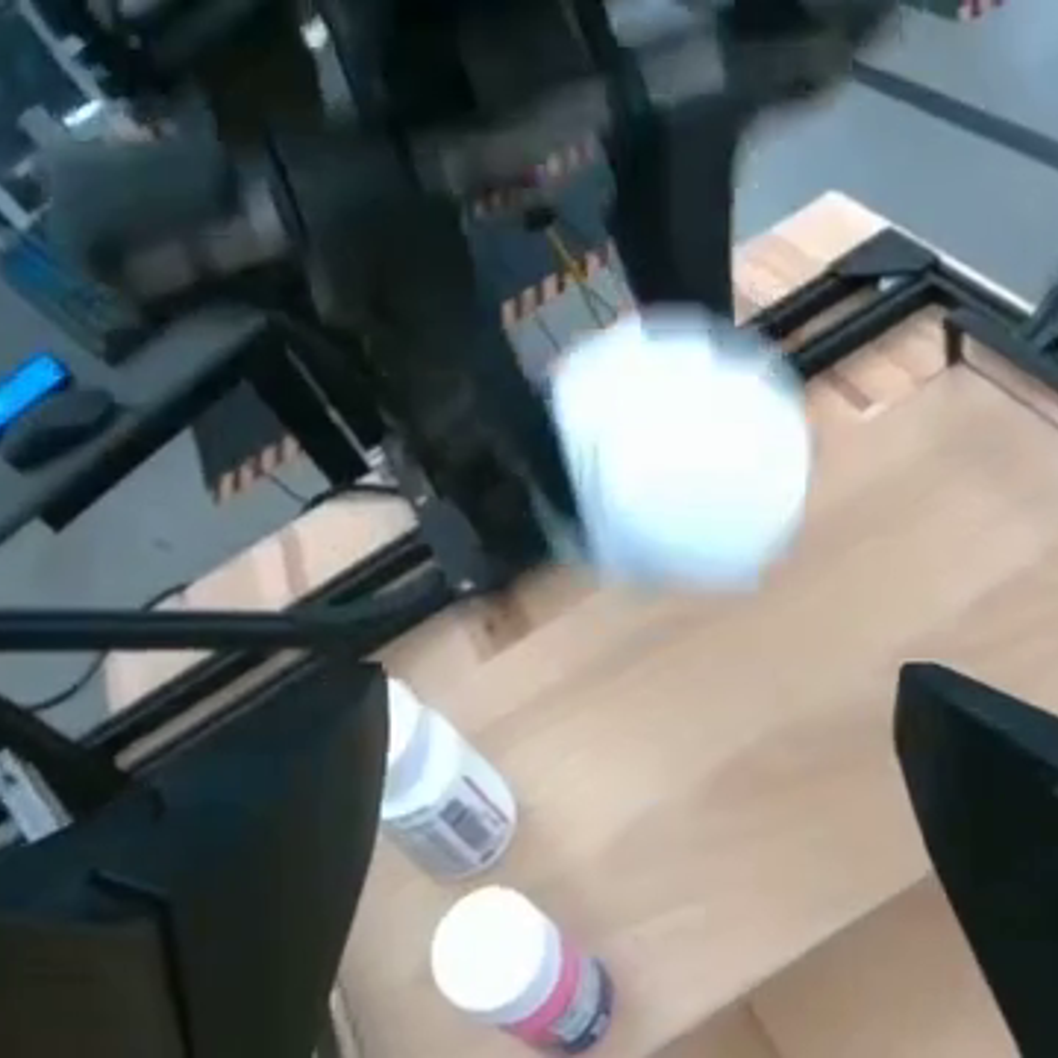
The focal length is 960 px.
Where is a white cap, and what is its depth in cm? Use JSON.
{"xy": [495, 938], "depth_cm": 30.8}
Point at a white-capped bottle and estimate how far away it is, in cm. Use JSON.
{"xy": [448, 806], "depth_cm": 36.7}
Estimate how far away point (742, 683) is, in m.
0.420
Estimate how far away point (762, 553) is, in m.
0.176
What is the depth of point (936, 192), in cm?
211.2
